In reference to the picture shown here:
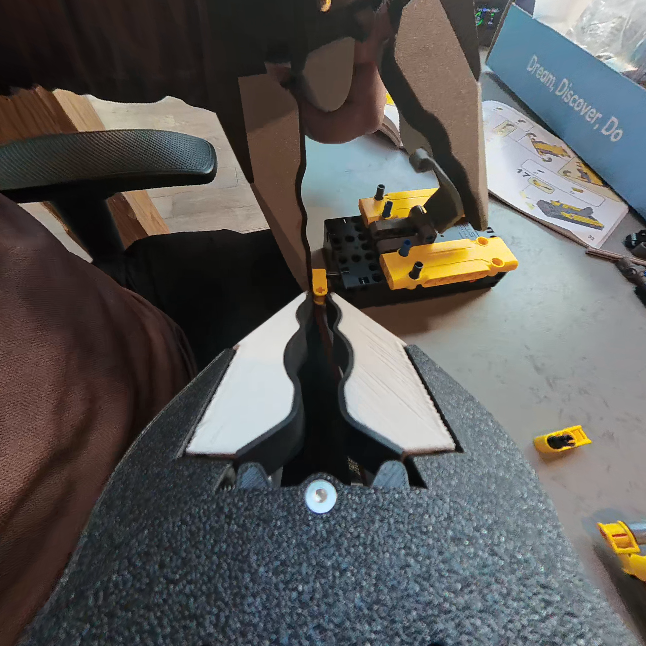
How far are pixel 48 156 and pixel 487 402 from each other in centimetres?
43.4

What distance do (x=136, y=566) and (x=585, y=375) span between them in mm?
206

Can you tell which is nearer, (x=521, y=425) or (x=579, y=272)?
(x=521, y=425)

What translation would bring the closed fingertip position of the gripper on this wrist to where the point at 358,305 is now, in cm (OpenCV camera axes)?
(2.2, 0.3, 1.3)

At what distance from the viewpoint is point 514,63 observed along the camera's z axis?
310 millimetres

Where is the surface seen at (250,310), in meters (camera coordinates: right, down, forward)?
(-0.077, -0.014, 0.287)

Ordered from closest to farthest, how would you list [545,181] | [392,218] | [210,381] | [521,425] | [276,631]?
[276,631], [210,381], [521,425], [392,218], [545,181]

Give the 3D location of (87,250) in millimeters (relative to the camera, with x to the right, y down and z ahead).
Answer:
(-316, -97, 364)

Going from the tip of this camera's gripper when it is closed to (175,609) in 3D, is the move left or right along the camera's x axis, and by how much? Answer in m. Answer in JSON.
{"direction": "left", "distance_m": 0.021}

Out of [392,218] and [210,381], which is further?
[392,218]

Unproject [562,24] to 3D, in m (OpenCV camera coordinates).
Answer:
(0.220, -0.273, 0.248)

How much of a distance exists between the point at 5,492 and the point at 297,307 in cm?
13.9

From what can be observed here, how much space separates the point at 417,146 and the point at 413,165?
37mm

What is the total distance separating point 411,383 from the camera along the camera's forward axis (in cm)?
8.2

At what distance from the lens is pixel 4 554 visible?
10.8cm

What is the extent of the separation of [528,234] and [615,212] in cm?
8.2

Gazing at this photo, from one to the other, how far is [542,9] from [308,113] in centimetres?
28.8

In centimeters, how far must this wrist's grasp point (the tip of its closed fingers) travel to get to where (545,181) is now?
23.8

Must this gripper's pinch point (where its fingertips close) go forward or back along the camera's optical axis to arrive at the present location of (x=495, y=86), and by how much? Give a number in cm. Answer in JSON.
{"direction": "forward", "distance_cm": 18.2}

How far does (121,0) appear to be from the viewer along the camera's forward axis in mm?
164

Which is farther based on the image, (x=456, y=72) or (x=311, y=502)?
(x=456, y=72)

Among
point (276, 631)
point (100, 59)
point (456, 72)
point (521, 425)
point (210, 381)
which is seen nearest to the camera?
point (276, 631)

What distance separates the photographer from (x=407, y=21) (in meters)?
0.108

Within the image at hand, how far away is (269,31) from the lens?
0.356 feet

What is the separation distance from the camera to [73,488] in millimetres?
133

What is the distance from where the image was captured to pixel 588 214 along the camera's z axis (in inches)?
8.51

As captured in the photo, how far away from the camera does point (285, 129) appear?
121 millimetres
